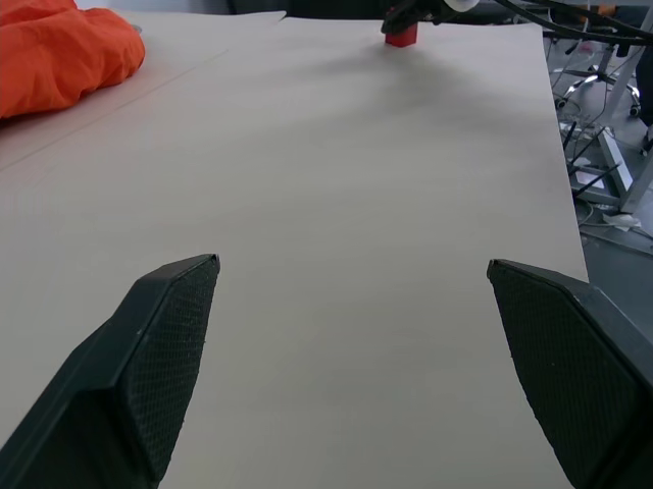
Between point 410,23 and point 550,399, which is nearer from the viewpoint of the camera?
point 550,399

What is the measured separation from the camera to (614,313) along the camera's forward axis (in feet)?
0.222

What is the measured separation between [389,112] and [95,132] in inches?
11.28

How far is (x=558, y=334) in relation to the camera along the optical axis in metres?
0.073

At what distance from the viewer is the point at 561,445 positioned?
7.0 centimetres

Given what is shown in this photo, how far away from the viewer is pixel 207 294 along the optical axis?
0.312ft

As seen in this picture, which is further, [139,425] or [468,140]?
[468,140]

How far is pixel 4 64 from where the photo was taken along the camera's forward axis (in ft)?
1.153

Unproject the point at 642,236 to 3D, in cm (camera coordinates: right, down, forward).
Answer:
(99.0, -2.9, 124.5)

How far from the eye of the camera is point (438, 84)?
434 mm

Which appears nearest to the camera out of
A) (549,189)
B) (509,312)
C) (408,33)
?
(509,312)

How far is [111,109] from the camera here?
0.436 meters

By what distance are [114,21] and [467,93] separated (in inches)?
15.07

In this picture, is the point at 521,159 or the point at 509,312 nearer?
the point at 509,312

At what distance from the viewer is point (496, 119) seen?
0.355 metres

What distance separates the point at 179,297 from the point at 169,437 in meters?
0.025

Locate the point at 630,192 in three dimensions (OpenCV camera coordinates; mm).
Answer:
(958, -171, 1253)

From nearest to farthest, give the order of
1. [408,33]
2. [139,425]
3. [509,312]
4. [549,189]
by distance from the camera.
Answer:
[139,425], [509,312], [549,189], [408,33]

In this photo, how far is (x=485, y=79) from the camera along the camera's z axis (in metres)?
0.435

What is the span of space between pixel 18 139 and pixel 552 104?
512 millimetres

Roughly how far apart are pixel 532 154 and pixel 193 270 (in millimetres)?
295

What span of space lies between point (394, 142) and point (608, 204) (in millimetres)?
1313

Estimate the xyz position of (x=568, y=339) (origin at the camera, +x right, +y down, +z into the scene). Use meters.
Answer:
(0.042, 0.017, 0.070)
